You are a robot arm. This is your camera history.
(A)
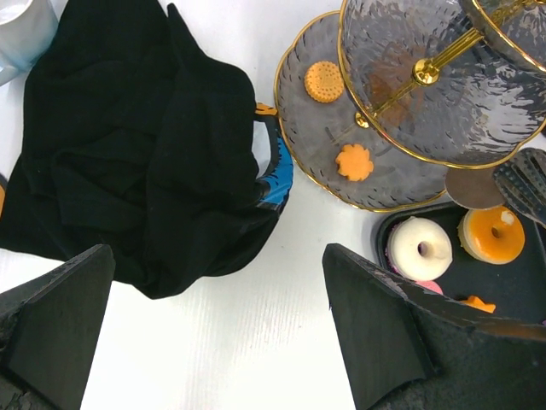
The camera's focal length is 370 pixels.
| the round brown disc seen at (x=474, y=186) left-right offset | right by 9.6in |
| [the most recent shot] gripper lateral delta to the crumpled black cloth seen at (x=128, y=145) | left by 3.4in |
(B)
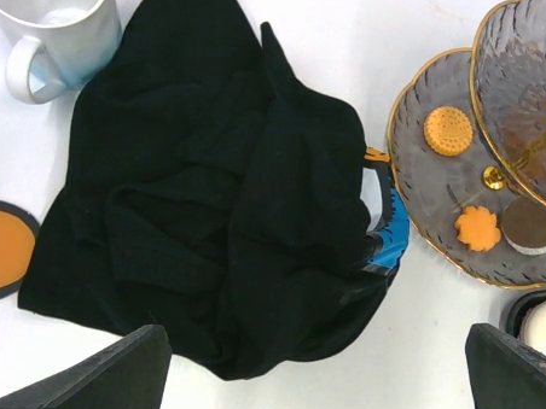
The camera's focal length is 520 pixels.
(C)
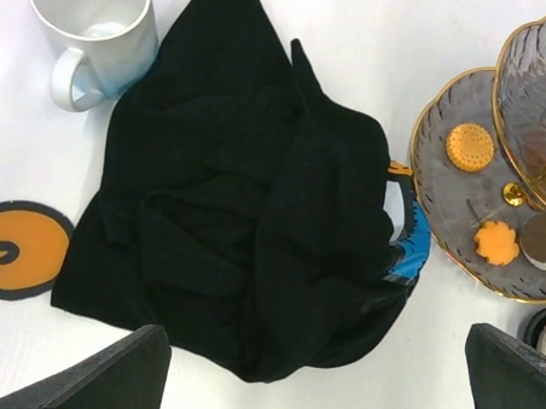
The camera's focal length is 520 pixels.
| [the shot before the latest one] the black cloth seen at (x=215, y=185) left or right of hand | left |
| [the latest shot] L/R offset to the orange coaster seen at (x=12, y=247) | left by 9.6in |
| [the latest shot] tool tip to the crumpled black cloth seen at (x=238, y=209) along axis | 8.3in |
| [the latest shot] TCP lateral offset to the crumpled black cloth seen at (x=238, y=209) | left by 2.4in |
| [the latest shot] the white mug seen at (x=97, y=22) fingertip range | 16.1in |
